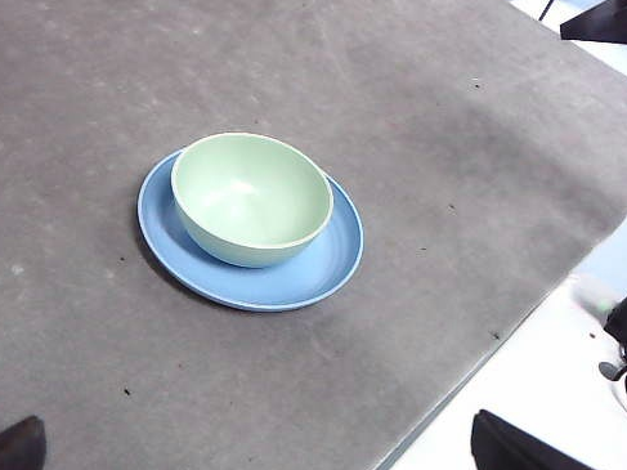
the bowl at (251, 198) sideways correction - Left: 10 millimeters
the plate at (336, 256) horizontal offset from tool tip - Right: 66 millimeters
the bowl at (251, 198) ahead of fingertips along the approach axis - 441 millimeters
the plate at (336, 256) axial distance ahead of gripper - 388 millimeters
